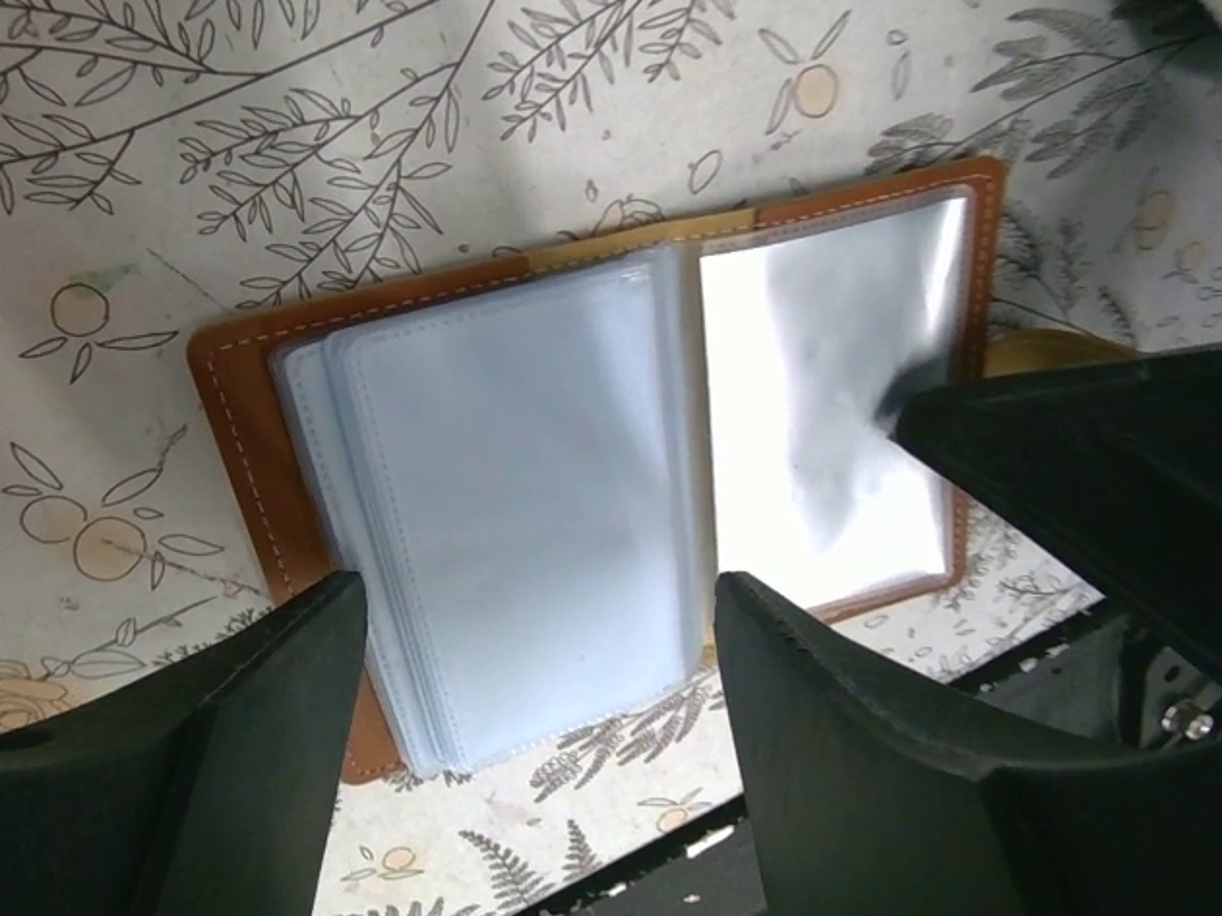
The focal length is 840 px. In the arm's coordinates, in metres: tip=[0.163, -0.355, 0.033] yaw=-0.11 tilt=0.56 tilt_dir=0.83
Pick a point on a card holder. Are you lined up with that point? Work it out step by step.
Card holder: pixel (235, 366)
Spot straight below the gripper: (523, 547)
Offset right in the image ~ -0.046 m
Offset up in the image ~ 0.039 m
Image right, in the arm's axes = (cos(yaw), sin(yaw)) = (cos(-0.11), sin(-0.11)) = (0.994, -0.110)
Image up, in the arm's axes = (-sin(yaw), cos(yaw)) = (0.110, 0.994)
Move = offset right * image right + offset up * image up = -0.046 * (0.994, -0.110) + 0.039 * (0.110, 0.994) = (-0.041, 0.044) m
Target = tip + move = (0.163, -0.355) + (-0.041, 0.044) = (0.122, -0.311) m
Length of the move = sqrt((-0.041)**2 + 0.044**2) = 0.060 m
Lined up (within 0.02 m)? 0.060 >= 0.02, so no
